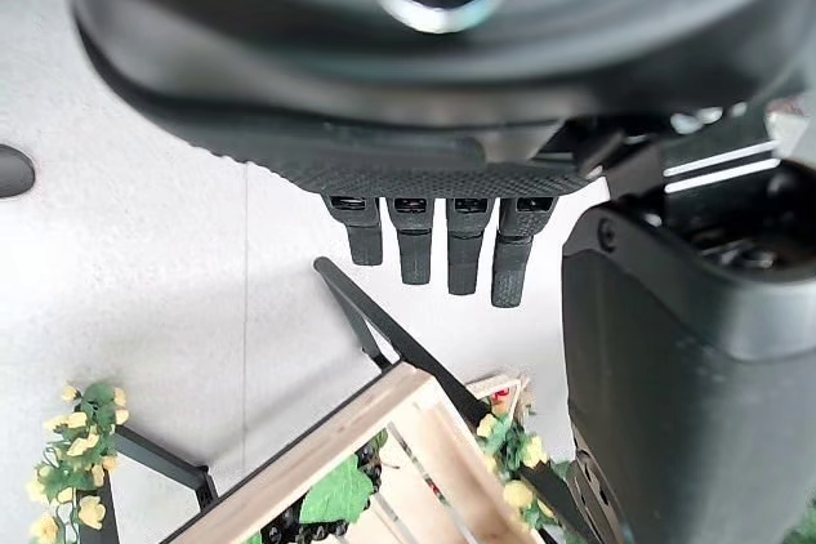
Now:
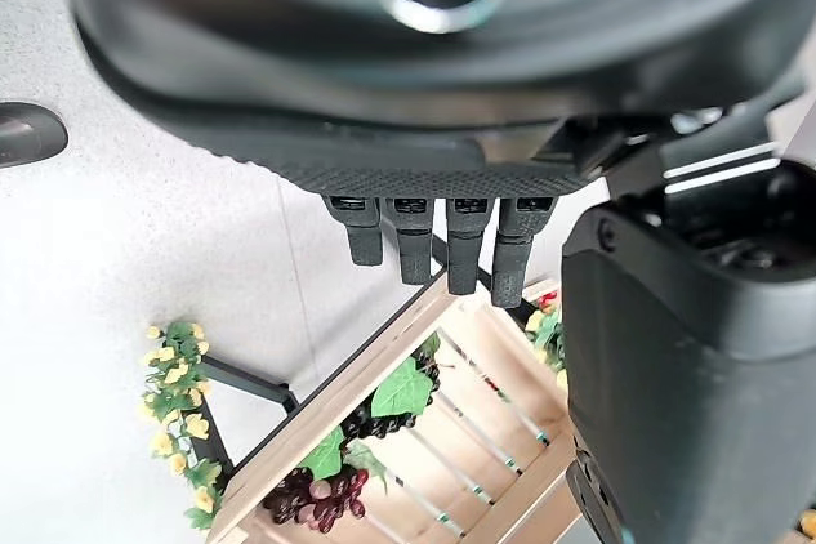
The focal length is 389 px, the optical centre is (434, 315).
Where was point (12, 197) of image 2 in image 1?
out of view
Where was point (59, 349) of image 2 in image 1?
out of view
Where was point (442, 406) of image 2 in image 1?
[380, 512]
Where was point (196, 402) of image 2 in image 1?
[97, 482]
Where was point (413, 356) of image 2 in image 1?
[356, 453]
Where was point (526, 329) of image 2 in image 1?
[477, 434]
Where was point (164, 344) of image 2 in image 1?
[77, 408]
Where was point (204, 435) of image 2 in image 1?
[97, 523]
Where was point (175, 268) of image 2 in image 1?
[113, 326]
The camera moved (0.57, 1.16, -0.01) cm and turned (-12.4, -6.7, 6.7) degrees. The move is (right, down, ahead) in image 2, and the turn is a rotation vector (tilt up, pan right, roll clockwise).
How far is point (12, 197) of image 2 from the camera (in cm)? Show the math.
Match in image 1: out of view, so can't triangulate
Depth ≈ 46.2 cm
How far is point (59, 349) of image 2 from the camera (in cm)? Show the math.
Match in image 1: out of view, so can't triangulate
Depth ≈ 57.6 cm
